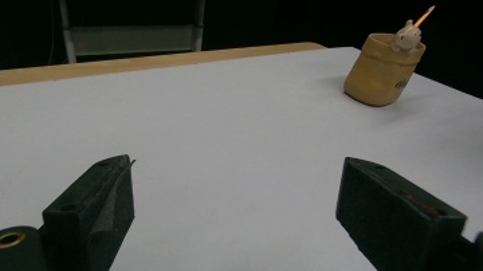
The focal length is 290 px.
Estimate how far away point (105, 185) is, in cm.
7.6
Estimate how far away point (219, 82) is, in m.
0.41
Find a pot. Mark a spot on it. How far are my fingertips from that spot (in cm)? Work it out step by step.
Where the fingertips would meet: at (231, 180), depth ~ 11.4 cm
Pot: at (384, 69), depth ~ 37.2 cm
Ahead = object depth - fingertip depth = 37.2 - 11.4 = 25.8 cm
Right of the fingertips ~ 21.9 cm
Down from the fingertips ~ -12.6 cm
Total distance = sqrt(ahead**2 + right**2 + down**2) = sqrt(25.8**2 + 21.9**2 + (-12.6)**2) = 36.1 cm
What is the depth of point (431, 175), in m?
0.29
